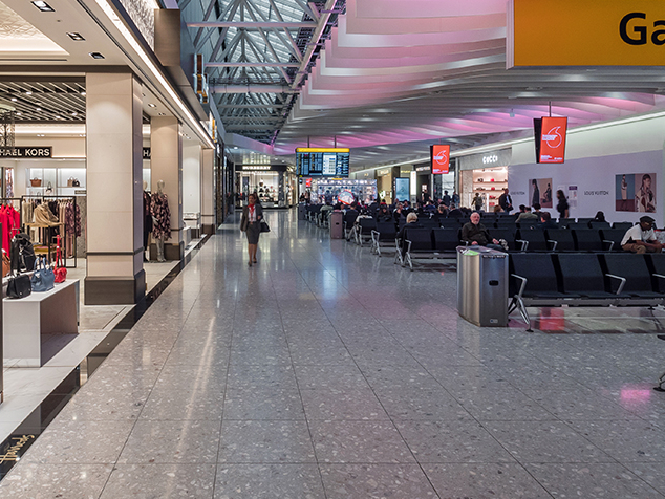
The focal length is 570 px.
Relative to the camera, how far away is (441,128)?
24.6 m

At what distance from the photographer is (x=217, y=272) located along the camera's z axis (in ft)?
42.1

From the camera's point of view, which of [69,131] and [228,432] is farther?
[69,131]

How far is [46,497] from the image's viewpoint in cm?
326

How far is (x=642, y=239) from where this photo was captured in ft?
32.6

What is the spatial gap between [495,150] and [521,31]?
2549 cm

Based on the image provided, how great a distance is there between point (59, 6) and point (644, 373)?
6909 mm

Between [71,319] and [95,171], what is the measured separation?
285 centimetres

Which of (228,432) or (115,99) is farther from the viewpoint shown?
(115,99)

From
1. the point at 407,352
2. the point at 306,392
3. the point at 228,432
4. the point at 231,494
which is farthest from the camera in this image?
the point at 407,352

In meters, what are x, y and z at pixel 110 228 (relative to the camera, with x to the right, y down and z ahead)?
(-3.65, -0.37, 8.97)

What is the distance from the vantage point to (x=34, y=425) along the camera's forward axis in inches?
168

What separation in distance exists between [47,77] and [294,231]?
18.0 meters

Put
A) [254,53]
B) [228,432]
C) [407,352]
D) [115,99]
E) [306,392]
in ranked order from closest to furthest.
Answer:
[228,432] → [306,392] → [407,352] → [115,99] → [254,53]

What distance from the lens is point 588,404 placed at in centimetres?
505

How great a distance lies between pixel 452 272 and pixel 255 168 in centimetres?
4077

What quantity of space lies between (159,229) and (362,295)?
6868mm

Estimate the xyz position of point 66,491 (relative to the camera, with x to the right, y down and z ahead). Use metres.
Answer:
(-1.57, 1.40, 3.33)

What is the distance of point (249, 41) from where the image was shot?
26.4 m

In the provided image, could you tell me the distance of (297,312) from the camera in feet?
27.9

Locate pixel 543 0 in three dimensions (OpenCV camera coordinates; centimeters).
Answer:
(217, -261, 593)

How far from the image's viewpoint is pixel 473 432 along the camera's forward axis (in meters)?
4.38
